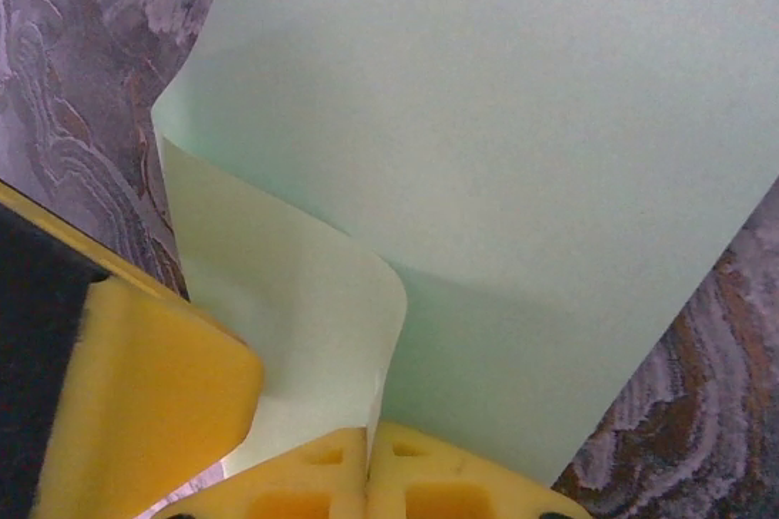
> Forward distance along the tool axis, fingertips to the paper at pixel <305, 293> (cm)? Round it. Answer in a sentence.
The approach-axis offset between the TCP and the paper at pixel <305, 293> is 2 centimetres.
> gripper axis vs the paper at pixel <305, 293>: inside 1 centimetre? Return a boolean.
false
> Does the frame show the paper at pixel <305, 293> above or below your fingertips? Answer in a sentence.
In the frame, the paper at pixel <305, 293> is above the fingertips.
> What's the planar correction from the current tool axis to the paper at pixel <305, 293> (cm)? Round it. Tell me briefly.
Move 1 centimetre to the left and 2 centimetres up.
